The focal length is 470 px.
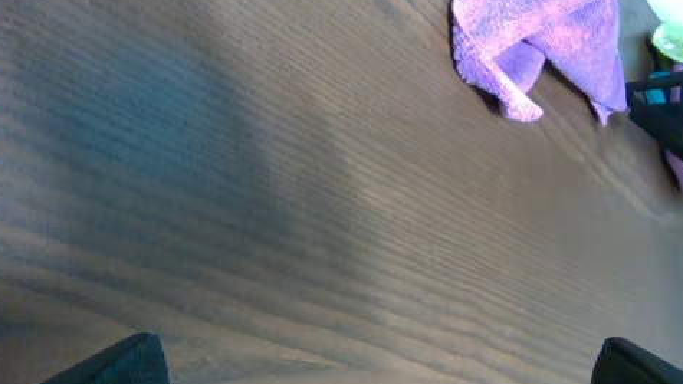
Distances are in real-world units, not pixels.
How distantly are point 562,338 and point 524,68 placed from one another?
18.6 cm

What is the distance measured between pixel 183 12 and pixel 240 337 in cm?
12.0

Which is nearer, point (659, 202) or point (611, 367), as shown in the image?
point (611, 367)

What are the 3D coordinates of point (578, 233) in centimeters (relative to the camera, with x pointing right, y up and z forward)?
(18.5, -3.2, 35.0)

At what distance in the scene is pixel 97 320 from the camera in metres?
0.142

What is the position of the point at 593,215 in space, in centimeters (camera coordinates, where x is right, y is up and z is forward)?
(21.0, -1.9, 37.4)

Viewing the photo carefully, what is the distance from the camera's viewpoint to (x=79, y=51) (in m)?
0.152

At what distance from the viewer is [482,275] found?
263 mm

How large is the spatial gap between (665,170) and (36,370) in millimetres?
617

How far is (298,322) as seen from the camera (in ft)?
0.600

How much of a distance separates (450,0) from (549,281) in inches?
7.78

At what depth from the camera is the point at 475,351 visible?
24.7 centimetres

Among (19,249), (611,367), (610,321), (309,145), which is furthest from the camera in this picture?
(610,321)

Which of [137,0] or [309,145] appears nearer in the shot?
[137,0]

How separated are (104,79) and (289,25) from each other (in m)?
0.083

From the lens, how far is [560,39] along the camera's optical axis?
322 millimetres

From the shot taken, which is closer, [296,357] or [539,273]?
[296,357]

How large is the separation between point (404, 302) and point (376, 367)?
0.109ft

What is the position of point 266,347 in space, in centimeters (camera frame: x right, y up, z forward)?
(-2.7, -5.7, 17.3)

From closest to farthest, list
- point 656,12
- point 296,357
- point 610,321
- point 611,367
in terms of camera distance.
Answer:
1. point 611,367
2. point 296,357
3. point 610,321
4. point 656,12

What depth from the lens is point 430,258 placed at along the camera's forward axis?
0.238m

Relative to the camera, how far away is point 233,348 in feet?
0.542

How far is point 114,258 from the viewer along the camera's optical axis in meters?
0.148
